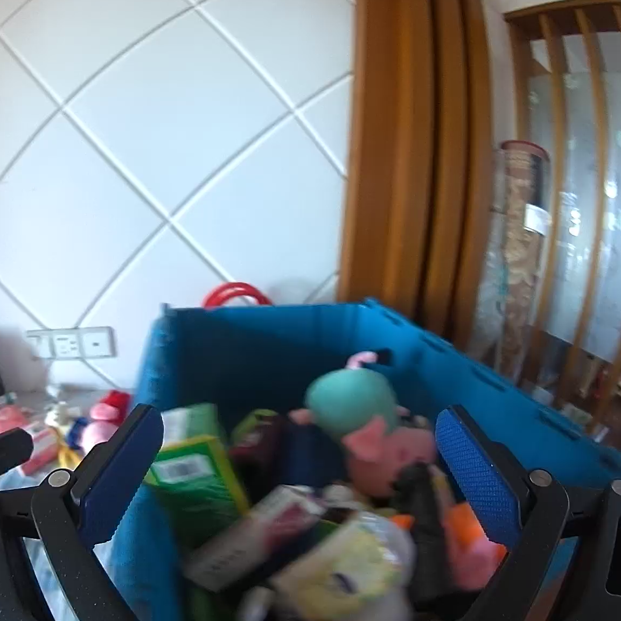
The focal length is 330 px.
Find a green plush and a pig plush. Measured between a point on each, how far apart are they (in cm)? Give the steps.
Green plush: at (343, 399), depth ≈ 37.1 cm
Pig plush: at (376, 455), depth ≈ 35.3 cm
Difference across the image ≈ 7.6 cm
Depth difference = 37.1 - 35.3 = 1.8 cm
Straight-line distance = √(difference across the image² + depth difference²) = √(7.6² + 1.8²) = 7.8 cm
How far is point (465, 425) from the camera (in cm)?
9.1
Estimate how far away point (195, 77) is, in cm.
58.8
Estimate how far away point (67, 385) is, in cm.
67.7
